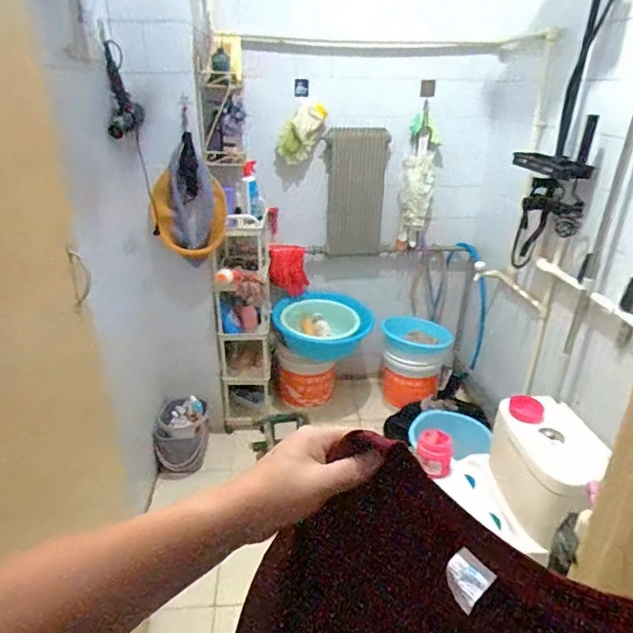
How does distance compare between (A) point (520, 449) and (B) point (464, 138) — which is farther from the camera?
(B) point (464, 138)

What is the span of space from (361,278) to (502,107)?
96.4 cm

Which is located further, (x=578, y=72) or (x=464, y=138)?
(x=464, y=138)

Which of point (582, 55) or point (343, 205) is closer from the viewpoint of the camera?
point (582, 55)

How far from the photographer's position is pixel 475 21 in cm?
204.7

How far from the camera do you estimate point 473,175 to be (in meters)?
2.178

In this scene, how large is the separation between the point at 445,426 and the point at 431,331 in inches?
18.30

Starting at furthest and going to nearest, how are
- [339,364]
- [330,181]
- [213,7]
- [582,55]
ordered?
[339,364] → [330,181] → [213,7] → [582,55]

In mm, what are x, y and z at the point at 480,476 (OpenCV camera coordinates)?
(484, 473, 1419)

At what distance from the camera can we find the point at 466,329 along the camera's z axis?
2.462m

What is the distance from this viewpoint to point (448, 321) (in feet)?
8.030

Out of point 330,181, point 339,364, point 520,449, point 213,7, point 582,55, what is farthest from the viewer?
point 339,364

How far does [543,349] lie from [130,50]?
170.8 cm

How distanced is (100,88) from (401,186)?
4.075 feet

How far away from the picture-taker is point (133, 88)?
1.466 metres

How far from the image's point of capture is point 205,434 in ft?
6.712

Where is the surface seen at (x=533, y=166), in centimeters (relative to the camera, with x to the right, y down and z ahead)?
(70.6, -48.7, 156.3)

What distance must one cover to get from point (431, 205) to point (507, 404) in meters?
1.126

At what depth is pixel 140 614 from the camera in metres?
0.321

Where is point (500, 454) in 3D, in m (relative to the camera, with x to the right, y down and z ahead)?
(0.519, 0.389, 1.356)

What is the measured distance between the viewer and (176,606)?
4.291 ft

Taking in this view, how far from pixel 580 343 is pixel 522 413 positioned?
0.374m

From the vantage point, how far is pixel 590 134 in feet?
4.539
